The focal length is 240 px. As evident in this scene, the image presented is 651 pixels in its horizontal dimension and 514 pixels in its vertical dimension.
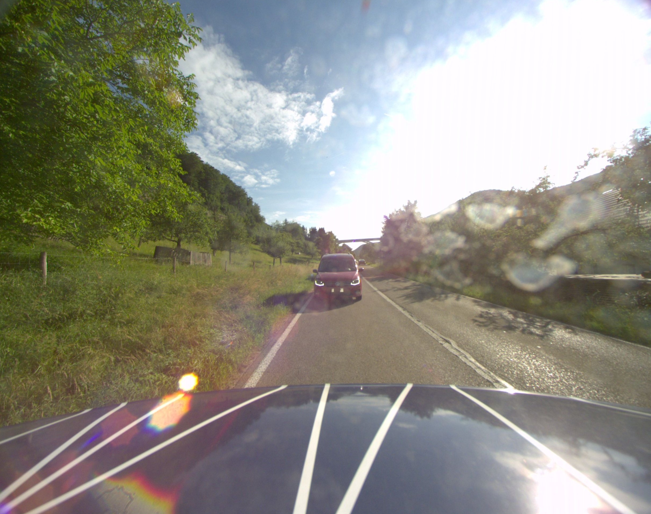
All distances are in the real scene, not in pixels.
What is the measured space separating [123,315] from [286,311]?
384 centimetres

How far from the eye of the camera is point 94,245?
6493 millimetres

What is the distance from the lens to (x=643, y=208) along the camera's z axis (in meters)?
6.05

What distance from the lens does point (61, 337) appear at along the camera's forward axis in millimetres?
4166

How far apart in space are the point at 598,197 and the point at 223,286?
12404 mm

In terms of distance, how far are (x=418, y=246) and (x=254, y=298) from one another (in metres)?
18.1

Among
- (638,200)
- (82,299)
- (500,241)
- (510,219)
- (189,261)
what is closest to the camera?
(82,299)

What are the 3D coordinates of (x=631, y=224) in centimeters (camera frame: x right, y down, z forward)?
(794, -84, 623)

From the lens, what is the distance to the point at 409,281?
16070mm

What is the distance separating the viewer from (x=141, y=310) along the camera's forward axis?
18.7 feet

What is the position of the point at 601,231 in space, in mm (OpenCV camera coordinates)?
(9080, -838, 7911)

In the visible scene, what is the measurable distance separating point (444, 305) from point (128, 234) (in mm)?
10831

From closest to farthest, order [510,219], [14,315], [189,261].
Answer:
[14,315] < [189,261] < [510,219]

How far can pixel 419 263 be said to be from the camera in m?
25.1

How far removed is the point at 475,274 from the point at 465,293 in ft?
15.1

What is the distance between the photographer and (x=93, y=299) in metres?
5.47

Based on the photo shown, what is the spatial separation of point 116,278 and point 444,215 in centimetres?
2589

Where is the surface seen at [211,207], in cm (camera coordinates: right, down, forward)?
(-1523, -657, 3308)

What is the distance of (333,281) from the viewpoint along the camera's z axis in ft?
28.0

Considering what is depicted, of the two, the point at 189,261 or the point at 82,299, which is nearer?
the point at 82,299

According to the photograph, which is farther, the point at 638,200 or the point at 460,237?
the point at 460,237

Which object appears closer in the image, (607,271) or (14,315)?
(14,315)

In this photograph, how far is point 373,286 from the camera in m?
14.3
